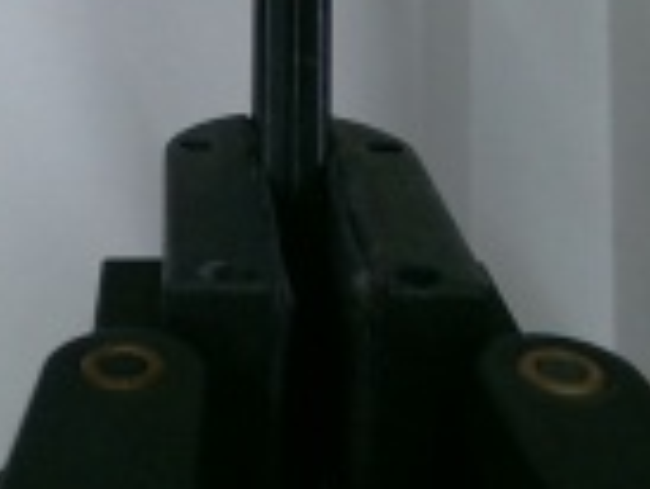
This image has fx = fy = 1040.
(1) What's the range from the camera to the point at 334,272, in cm? Don't use digits.
Solution: Nine centimetres.
(2) Find the distance between the point at 116,410 and the camera. [cm] Don't use digits.
Solution: Seven centimetres.
(3) Determine whether the point at 386,197 is positioned at a distance of less than 15 centimetres from the camera.
Solution: Yes.
(4) Distance of the point at 244,410 from the lens, in cm? Don't use digits.
Solution: Eight centimetres.
(5) what depth is the point at 263,443 at
[cm] Don't use digits.
Solution: Eight centimetres.
